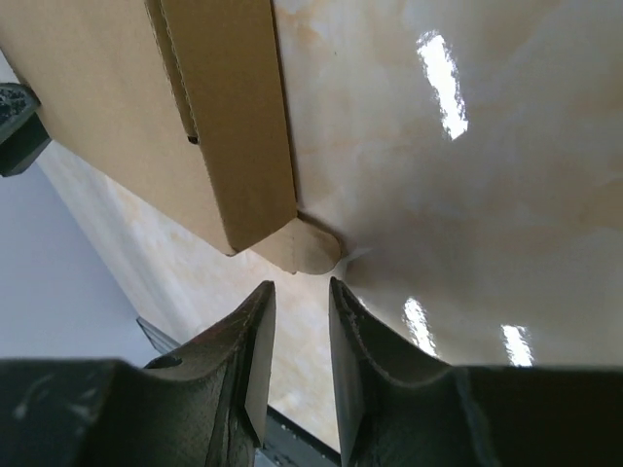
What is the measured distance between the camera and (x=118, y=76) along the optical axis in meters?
0.12

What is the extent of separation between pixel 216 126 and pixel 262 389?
0.07m

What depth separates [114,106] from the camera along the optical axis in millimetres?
137

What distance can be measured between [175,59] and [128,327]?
2.398 ft

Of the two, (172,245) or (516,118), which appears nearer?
(516,118)

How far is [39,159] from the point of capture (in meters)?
0.57

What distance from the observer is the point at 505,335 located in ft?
0.35

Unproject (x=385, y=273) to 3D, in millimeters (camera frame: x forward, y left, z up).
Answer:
(130, -25, -13)

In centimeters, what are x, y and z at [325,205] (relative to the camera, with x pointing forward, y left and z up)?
(13.4, -0.5, 1.1)

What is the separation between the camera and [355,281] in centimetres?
14.5

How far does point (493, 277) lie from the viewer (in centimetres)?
10.0

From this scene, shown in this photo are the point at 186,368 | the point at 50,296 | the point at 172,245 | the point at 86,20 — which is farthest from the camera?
the point at 50,296

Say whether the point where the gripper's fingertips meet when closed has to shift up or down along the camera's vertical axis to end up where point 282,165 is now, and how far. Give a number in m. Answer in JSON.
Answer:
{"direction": "up", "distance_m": 0.044}

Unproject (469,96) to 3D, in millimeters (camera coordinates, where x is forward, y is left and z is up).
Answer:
(80, -33, 30)

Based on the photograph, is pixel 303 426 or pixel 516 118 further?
pixel 303 426

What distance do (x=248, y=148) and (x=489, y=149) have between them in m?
0.07

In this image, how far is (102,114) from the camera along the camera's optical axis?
15.2 cm

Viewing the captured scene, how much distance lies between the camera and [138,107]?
0.12 metres

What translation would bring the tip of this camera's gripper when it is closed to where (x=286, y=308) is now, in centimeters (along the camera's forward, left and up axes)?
(5.6, 1.0, -1.8)

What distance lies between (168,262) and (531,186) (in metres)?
0.30

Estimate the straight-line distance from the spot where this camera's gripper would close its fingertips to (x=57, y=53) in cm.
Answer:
13.7

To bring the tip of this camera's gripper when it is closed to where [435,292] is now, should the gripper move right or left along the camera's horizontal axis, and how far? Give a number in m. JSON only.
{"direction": "right", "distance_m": 0.042}

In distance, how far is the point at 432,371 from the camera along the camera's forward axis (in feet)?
0.22

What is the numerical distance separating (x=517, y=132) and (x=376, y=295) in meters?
0.08

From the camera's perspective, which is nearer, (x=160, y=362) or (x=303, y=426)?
(x=160, y=362)

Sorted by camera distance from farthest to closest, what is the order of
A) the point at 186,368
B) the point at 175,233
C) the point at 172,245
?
the point at 172,245
the point at 175,233
the point at 186,368

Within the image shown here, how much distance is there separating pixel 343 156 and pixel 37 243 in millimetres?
680
